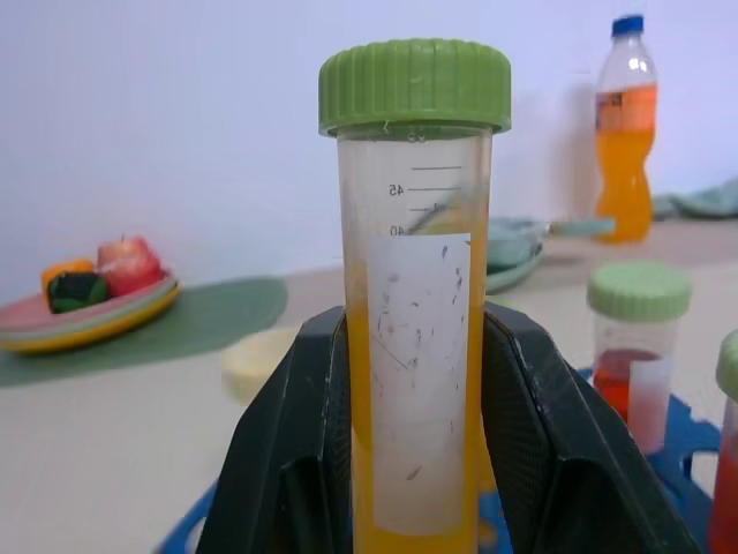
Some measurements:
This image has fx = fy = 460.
Operator: Quick one: depth of the surface at (371, 87)? Use a full sentence.
Robot: From the look of it, the surface at (371, 87) is 7.0 centimetres from the camera.
Operator: How much distance separates the camera from the surface at (389, 77)? Use a full sentence.
Robot: From the viewpoint of this photo, the surface at (389, 77) is 6.9 centimetres away.
Operator: Please identify which of the surface at (634, 420) and the surface at (355, 458) is nearest the camera. Use a full sentence.
Robot: Of the surface at (634, 420) and the surface at (355, 458), the one in front from the camera's view is the surface at (355, 458).
Operator: What's the camera's distance to the surface at (392, 338)? Use a full sentence.
Robot: The photo places the surface at (392, 338) at a depth of 8.1 centimetres.
Operator: Estimate how far from the lens the surface at (343, 130) is. Tell me briefly.
Robot: The depth of the surface at (343, 130) is 7.8 centimetres.
Operator: Find the distance between the surface at (459, 387) and the camera. Use a full sentence.
Robot: The camera sees the surface at (459, 387) at a depth of 8.4 centimetres.
